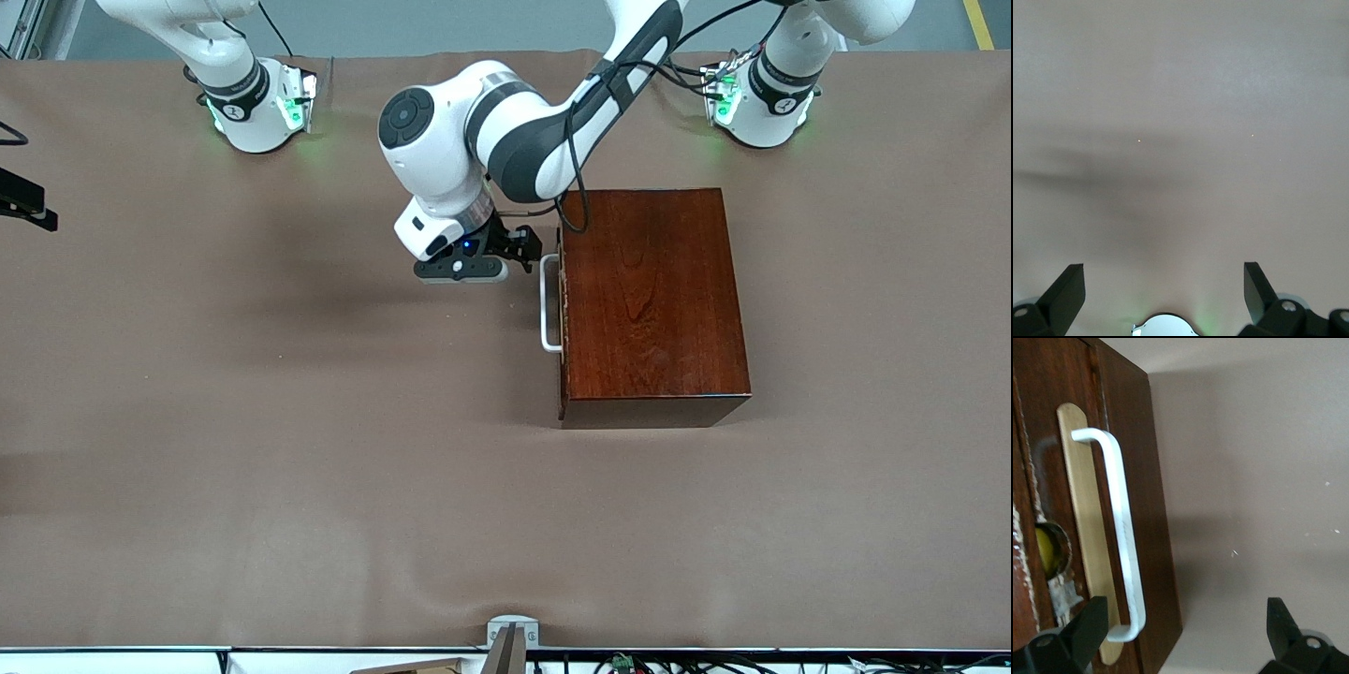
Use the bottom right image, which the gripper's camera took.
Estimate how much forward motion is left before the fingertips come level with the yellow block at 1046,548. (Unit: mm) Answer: approximately 11 millimetres
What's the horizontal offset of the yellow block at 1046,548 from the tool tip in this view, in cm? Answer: left: 9.1 centimetres
